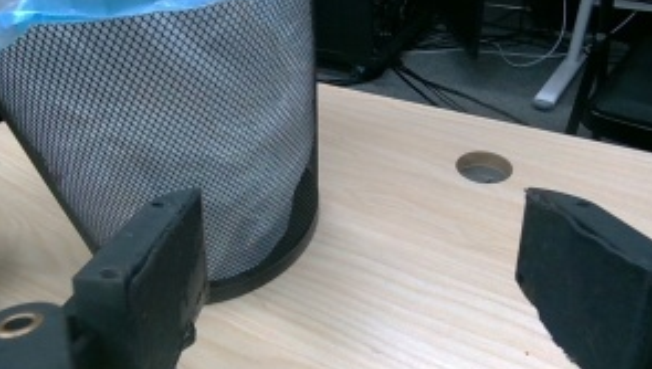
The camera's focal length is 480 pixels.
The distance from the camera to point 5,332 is 2.4 inches.
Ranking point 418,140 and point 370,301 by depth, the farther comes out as point 418,140.
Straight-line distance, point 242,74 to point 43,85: 3.8 inches.
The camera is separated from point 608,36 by 35.7 inches.
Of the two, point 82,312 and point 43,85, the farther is point 43,85.
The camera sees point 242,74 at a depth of 9.9 inches.
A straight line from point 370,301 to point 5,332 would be 11.3 inches long.
